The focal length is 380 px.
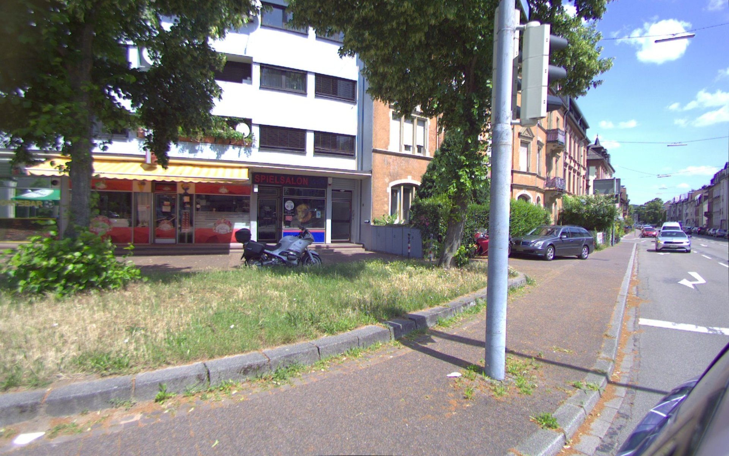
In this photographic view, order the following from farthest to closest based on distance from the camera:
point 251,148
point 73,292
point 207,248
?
point 251,148 → point 207,248 → point 73,292

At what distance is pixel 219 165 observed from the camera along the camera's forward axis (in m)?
15.5

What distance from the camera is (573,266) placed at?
41.9ft

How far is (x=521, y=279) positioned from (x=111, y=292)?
7.95 metres

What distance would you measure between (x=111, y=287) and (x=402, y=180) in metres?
14.6

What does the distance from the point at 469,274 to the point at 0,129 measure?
9579 millimetres

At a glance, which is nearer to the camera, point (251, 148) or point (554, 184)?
point (251, 148)

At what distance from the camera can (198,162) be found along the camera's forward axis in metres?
15.0

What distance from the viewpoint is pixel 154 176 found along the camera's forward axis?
1321cm

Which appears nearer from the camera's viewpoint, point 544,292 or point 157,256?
point 544,292

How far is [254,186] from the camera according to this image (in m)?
16.1

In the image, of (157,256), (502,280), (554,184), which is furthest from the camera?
(554,184)

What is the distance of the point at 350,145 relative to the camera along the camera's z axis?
19090mm

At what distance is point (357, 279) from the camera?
741 cm

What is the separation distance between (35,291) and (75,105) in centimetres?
267

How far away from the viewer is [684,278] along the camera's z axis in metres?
11.4

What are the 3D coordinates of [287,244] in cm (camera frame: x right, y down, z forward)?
(-191, 54, 993)

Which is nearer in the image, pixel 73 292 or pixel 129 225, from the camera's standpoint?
pixel 73 292

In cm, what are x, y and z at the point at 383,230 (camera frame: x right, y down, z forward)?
(107, 28, 1680)

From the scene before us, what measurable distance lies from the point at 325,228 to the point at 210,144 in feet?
20.4

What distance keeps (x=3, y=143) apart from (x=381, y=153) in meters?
13.5

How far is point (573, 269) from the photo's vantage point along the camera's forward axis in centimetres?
1195

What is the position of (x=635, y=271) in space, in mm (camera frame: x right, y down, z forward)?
(9793, 1614, 13380)
